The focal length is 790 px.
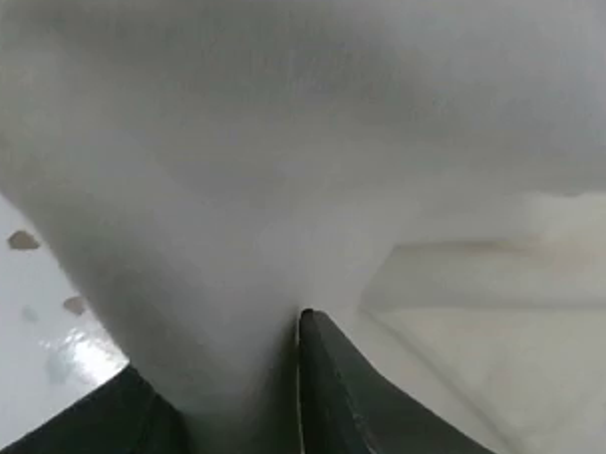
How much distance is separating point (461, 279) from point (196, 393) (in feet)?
0.594

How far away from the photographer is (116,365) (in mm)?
311

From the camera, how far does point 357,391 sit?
10.2 cm

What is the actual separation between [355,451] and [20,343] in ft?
0.886

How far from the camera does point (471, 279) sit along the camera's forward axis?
281mm

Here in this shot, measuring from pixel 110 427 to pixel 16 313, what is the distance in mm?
257

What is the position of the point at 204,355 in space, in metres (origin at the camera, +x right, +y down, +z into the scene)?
(-0.015, 0.019, 0.115)

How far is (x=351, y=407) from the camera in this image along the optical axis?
97 mm

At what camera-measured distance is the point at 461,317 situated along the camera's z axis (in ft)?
0.940

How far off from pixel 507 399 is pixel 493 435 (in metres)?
0.013

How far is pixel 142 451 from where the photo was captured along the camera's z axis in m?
0.082

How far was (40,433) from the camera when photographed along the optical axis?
87 millimetres

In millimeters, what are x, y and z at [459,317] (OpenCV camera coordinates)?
(56, 33, 287)

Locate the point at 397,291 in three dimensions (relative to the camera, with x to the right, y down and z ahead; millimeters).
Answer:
(34, 23, 286)

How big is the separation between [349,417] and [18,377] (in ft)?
0.855

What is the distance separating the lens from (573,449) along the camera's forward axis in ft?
0.892

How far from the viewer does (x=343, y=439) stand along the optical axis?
87 millimetres
